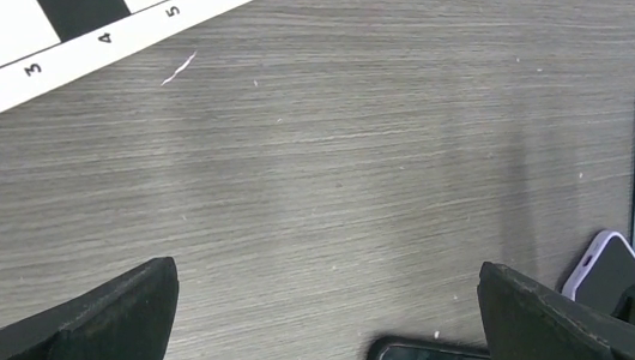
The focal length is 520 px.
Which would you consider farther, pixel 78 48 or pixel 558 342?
pixel 78 48

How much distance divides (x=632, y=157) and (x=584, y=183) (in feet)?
0.19

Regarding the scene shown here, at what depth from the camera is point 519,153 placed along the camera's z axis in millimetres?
376

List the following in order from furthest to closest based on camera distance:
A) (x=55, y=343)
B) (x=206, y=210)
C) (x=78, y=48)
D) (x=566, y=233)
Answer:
1. (x=566, y=233)
2. (x=206, y=210)
3. (x=78, y=48)
4. (x=55, y=343)

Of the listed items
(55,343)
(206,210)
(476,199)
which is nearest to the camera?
(55,343)

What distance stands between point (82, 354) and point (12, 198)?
197 mm

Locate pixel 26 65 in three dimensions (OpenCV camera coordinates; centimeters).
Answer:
(-14.0, -5.5, 25.6)

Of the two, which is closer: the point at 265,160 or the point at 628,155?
the point at 265,160

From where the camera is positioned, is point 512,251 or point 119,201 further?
point 512,251

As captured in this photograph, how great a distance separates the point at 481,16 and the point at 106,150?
25.6cm

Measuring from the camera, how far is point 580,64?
39.5 centimetres

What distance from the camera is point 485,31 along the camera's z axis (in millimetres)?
359

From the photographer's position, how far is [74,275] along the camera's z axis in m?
0.27

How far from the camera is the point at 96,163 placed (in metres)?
0.27

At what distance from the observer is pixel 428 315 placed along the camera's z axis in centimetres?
35.2

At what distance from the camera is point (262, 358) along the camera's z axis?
309mm

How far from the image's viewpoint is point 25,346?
3.27 inches

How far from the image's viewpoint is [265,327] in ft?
1.01

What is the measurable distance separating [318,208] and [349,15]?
0.390 feet

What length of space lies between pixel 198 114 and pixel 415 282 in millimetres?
179

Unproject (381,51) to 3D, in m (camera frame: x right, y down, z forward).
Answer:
(0.041, -0.081, 0.329)

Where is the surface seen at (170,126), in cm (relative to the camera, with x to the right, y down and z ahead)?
(-7.9, -2.8, 28.3)

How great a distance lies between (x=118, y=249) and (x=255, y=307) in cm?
8.5
